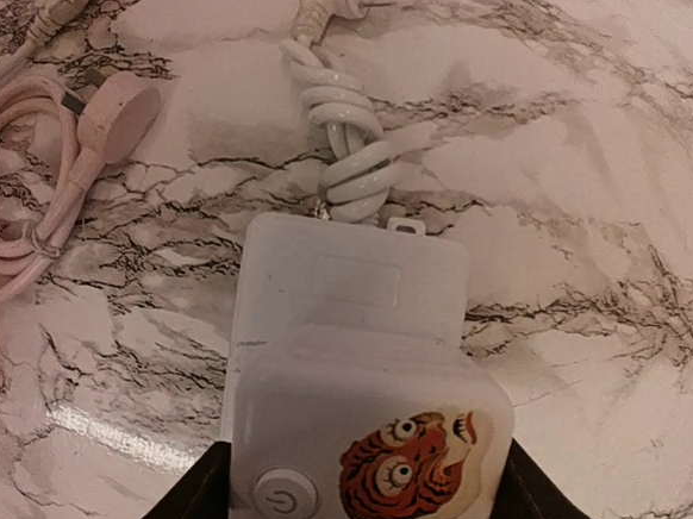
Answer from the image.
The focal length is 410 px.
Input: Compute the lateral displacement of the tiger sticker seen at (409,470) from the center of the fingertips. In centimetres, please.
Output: right: 1.1
